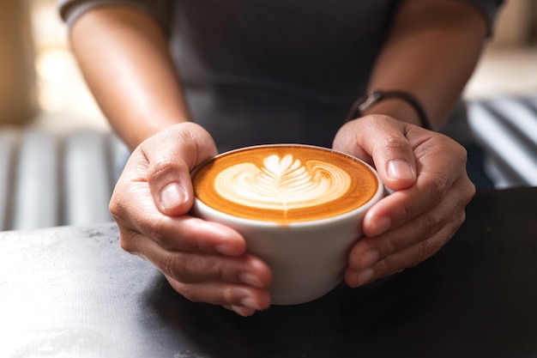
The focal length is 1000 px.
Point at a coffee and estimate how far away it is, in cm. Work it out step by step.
Position in the image: (285, 184)
Edges: (192, 182), (377, 184)
Apparent span = √((377 − 192)² + (184 − 182)²) = 185 px
Real span ≈ 10.3 cm
Distance from the camera = focal length × real span / apparent span = 1000 × 10.3 / 185 = 55.7 cm
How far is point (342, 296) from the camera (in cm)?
55.3
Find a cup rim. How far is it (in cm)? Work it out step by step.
Position in the image: (300, 222)
Edges: (194, 197), (384, 191)
Apparent span = √((384 − 194)² + (197 − 191)²) = 190 px
Real span ≈ 10.1 cm
Distance from the camera = focal length × real span / apparent span = 1000 × 10.1 / 190 = 53.2 cm
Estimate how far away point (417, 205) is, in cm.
55.0
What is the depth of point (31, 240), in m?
0.616
